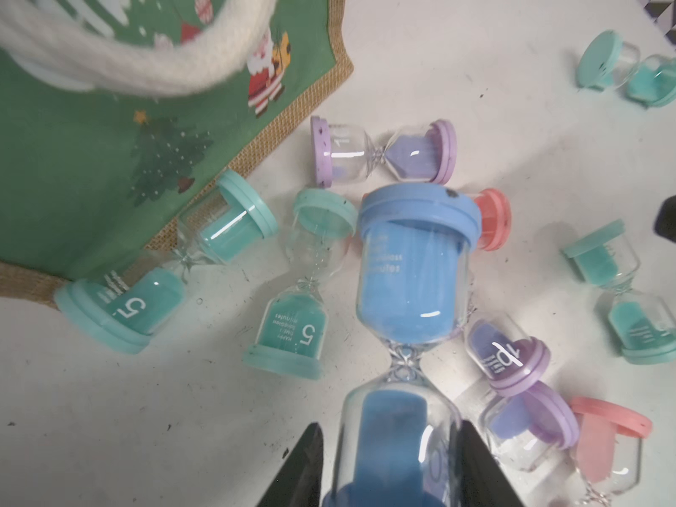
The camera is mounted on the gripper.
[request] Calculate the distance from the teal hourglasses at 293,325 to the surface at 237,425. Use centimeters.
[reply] Around 7.1 cm, point to point.
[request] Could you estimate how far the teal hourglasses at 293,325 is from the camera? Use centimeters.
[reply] Estimated at 16.7 cm.
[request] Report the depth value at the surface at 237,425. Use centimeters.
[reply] It's roughly 17.7 cm from the lens.
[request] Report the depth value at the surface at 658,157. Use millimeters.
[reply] Roughly 287 mm from the viewpoint.
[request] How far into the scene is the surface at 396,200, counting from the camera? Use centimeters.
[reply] I'd estimate 9.5 cm.
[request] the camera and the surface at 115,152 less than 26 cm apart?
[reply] Yes
